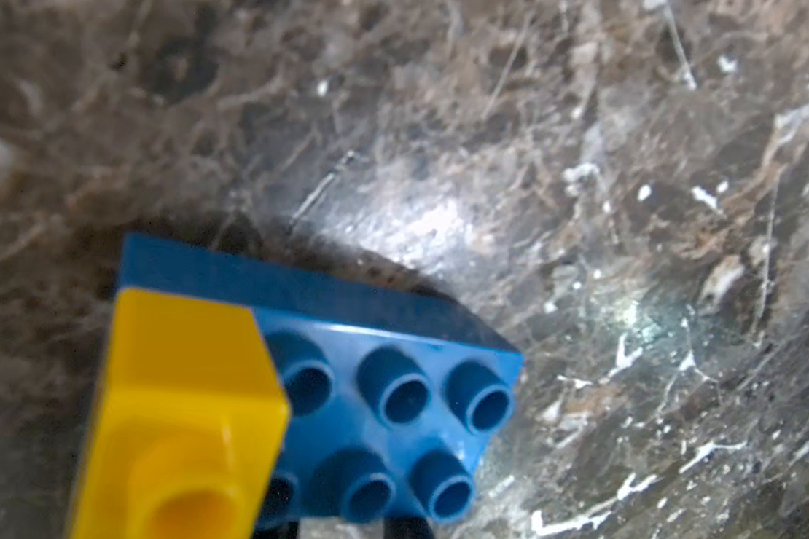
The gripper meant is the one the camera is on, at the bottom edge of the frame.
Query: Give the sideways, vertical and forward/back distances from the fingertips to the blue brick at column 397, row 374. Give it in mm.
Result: right: 8 millimetres, then up: 41 millimetres, then back: 7 millimetres
